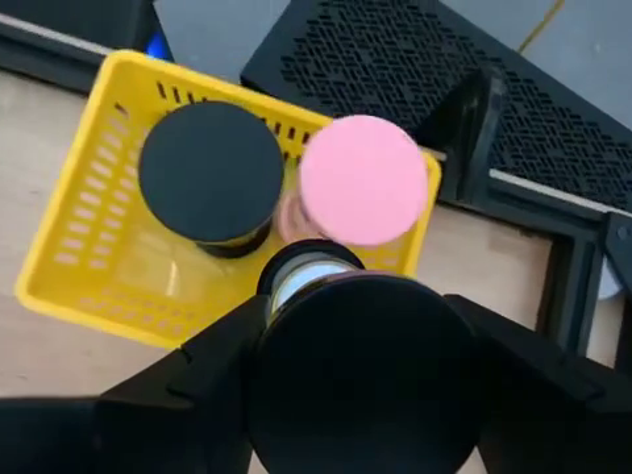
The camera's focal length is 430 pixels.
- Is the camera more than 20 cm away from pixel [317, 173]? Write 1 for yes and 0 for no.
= 0
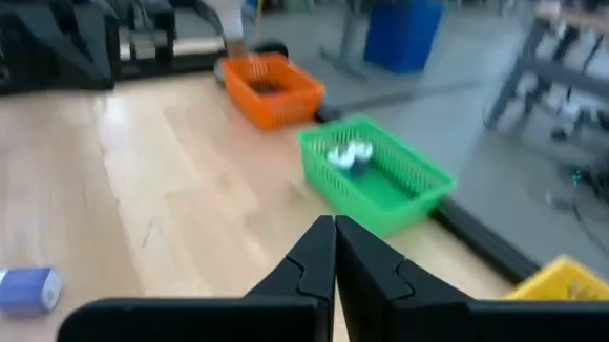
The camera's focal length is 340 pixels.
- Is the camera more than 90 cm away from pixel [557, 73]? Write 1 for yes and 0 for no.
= 1
